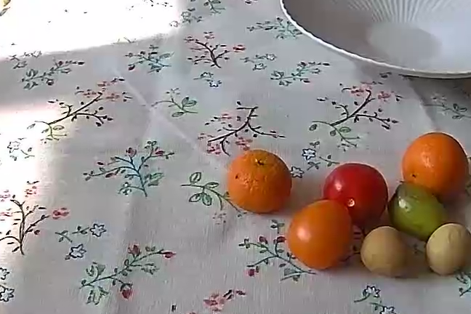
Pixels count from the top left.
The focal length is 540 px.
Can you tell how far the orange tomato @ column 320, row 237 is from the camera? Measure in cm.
Approximately 27.0 cm

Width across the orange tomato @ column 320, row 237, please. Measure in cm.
Approximately 3.4 cm

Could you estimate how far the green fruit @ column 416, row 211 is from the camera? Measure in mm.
Approximately 278 mm

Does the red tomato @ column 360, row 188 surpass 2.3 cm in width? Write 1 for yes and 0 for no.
1

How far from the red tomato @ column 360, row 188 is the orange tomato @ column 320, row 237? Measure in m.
Approximately 0.038 m

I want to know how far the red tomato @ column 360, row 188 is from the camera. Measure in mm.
Approximately 284 mm

